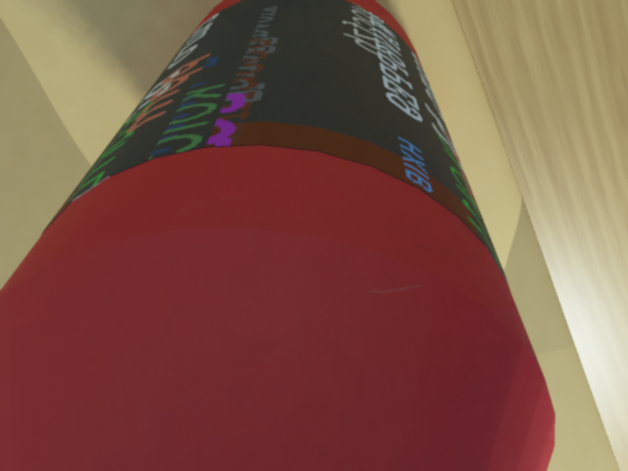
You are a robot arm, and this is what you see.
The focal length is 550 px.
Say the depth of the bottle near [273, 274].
The distance between the lens and the bottle near [273, 274] is 1.4 inches.

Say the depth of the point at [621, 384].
The distance between the lens and the point at [621, 384] is 7.0 inches.

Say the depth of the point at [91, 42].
The distance between the lens and the point at [91, 42] is 4.7 inches.

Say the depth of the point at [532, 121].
The distance between the lens and the point at [532, 121] is 5.0 inches.

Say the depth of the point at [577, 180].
The distance between the lens and the point at [577, 180] is 5.3 inches.

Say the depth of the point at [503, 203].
The distance between the lens and the point at [503, 203] is 5.5 inches.

